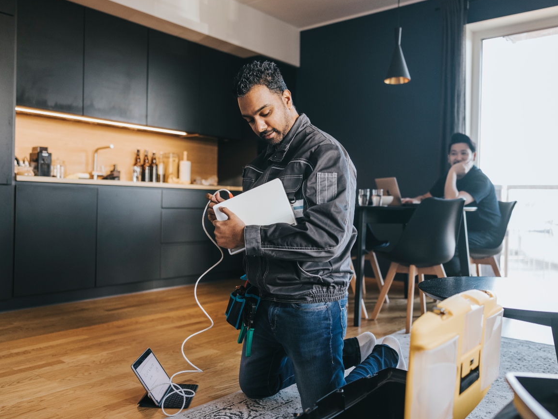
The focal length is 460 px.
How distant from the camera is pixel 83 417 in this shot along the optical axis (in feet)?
5.15

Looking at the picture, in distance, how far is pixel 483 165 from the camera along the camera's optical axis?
13.5 feet

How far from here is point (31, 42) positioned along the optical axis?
10.4 feet

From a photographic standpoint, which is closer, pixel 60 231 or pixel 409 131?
pixel 60 231

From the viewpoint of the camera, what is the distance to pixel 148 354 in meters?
1.71

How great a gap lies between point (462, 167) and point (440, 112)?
2.54ft

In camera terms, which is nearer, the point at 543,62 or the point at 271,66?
the point at 271,66

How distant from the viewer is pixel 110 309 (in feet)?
10.3

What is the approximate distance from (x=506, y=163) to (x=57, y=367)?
145 inches

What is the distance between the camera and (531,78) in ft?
12.7

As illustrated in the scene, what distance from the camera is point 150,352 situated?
5.66 feet

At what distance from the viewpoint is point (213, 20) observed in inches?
164

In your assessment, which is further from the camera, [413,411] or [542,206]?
[542,206]

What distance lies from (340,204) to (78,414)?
3.81 ft

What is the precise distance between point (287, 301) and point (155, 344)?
1.28 m

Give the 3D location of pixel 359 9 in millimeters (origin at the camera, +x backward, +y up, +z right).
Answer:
(-4545, 1963, 797)

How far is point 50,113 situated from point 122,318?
1644 mm

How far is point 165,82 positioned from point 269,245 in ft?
10.5

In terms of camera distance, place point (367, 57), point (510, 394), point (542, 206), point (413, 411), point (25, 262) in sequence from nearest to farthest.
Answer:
point (413, 411) < point (510, 394) < point (25, 262) < point (542, 206) < point (367, 57)

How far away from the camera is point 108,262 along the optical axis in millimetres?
3473

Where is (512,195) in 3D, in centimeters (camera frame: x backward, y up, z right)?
(-393, 12, 198)

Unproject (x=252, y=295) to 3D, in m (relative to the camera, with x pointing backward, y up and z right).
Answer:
(-1.53, -0.28, -0.09)

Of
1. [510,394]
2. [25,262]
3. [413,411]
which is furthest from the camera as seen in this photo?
[25,262]
